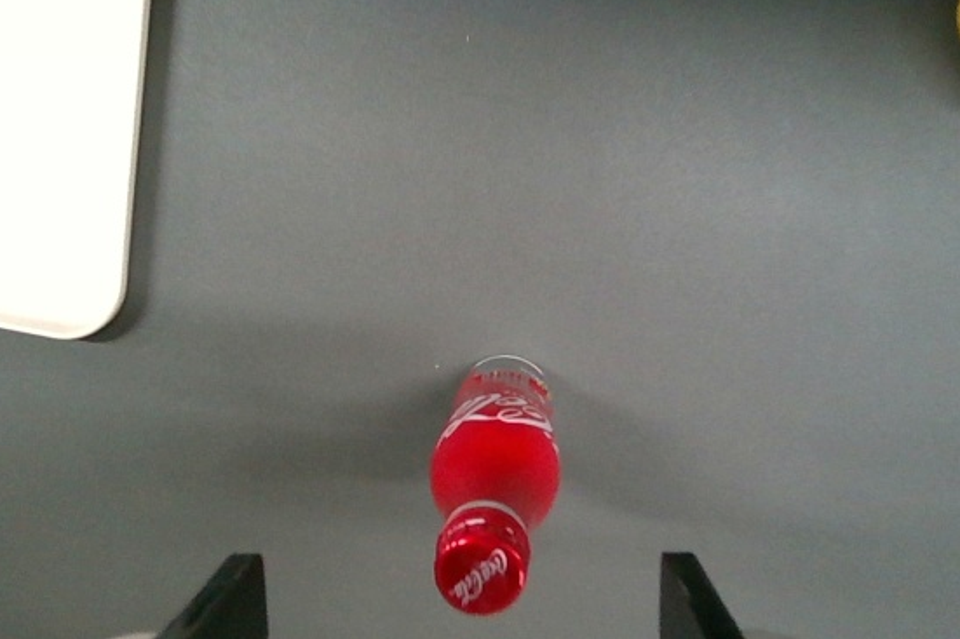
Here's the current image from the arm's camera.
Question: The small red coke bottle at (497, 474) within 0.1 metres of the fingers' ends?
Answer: Yes

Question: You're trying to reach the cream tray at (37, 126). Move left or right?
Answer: left

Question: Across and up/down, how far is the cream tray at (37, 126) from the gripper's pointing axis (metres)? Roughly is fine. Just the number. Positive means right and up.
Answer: (-0.23, 0.14)

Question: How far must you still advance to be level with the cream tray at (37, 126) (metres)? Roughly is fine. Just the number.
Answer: 0.21

